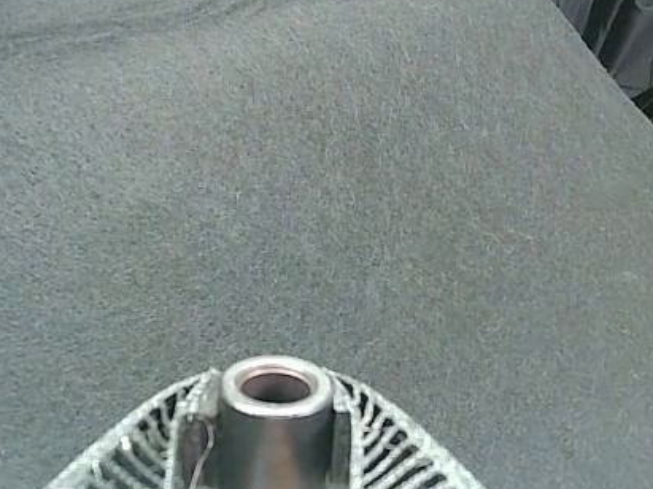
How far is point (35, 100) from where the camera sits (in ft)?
0.75

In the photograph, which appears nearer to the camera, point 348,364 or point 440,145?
point 348,364

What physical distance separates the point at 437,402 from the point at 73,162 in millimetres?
139

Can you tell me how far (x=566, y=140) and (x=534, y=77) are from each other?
0.133 feet

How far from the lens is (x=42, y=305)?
19.2 centimetres

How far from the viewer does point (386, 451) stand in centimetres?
10.9

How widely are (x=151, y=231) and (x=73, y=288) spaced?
0.107ft

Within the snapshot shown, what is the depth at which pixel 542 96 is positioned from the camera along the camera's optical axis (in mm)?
367

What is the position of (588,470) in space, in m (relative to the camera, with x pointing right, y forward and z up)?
(0.090, 0.251, -0.078)

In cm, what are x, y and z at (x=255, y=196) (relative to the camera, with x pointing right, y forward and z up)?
(-2.5, 24.8, 1.7)

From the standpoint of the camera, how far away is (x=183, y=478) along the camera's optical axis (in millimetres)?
103

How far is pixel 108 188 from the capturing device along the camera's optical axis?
0.731 ft

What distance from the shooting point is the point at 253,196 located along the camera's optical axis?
24.8 cm

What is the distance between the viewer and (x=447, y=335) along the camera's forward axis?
254mm

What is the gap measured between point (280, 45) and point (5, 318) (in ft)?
0.54

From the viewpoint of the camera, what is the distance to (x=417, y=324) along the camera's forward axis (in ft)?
0.82

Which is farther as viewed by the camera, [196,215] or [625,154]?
[625,154]

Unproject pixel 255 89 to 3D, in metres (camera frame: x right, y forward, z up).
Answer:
(-0.027, 0.276, 0.059)

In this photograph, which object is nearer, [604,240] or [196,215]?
[196,215]

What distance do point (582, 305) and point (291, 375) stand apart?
0.20m

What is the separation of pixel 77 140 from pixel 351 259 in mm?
99
